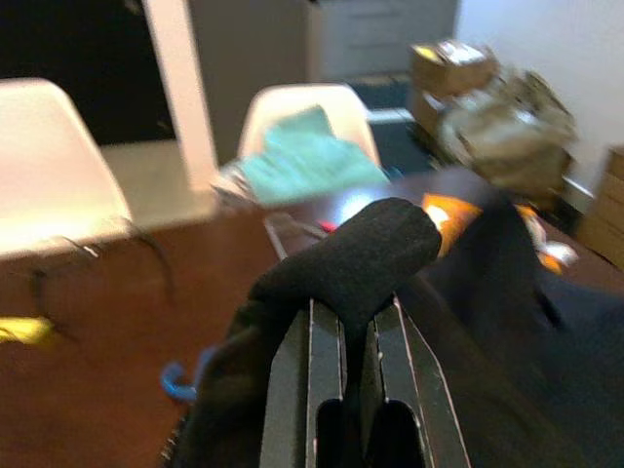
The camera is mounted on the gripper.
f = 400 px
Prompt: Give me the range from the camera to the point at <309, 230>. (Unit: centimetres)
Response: 52.9 cm

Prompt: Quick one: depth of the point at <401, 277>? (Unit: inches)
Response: 4.0 in

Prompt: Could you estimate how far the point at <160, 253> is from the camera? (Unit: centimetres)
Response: 50.3 cm

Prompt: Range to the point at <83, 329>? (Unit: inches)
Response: 15.8 in

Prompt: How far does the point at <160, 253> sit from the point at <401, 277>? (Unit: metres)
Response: 0.457 m

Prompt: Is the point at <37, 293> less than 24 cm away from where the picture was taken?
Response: No

